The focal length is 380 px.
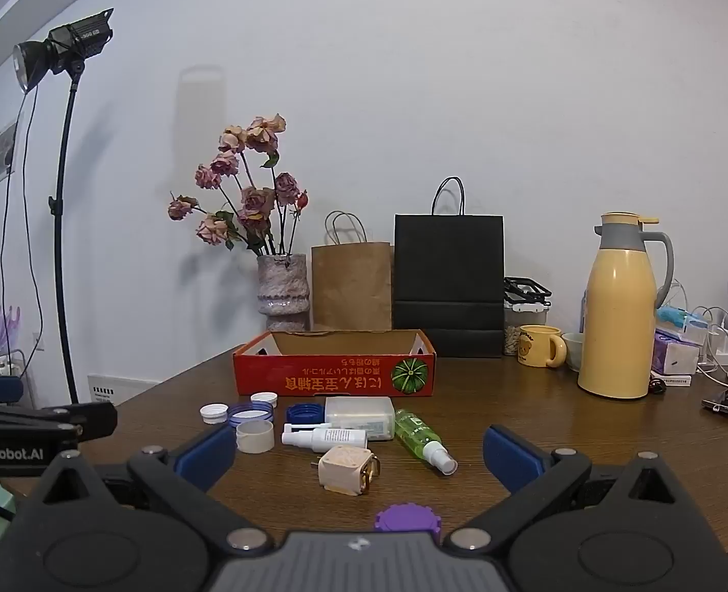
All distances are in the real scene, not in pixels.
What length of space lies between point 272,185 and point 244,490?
0.864 meters

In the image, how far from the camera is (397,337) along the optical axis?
0.812m

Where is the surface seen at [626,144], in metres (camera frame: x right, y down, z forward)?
(0.753, -0.462, 0.844)

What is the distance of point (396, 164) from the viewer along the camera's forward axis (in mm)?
963

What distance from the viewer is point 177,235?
1.086 metres

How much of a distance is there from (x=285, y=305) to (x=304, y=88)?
635mm

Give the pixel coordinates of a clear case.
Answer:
[359, 417]

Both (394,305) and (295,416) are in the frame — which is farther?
(394,305)

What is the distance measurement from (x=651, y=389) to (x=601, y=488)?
0.658 metres

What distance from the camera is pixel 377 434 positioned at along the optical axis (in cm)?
42.9

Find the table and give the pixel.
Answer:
(590,428)

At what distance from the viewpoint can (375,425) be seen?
0.428 metres

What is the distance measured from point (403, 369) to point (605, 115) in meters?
0.948

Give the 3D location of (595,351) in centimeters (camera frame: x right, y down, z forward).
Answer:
(39.5, 8.5, 55.7)

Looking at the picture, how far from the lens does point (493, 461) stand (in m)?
0.114

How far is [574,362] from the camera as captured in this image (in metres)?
0.689

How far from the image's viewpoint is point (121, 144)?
1.100 meters

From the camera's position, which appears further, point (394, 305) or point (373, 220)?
point (373, 220)

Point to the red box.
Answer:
[334, 372]
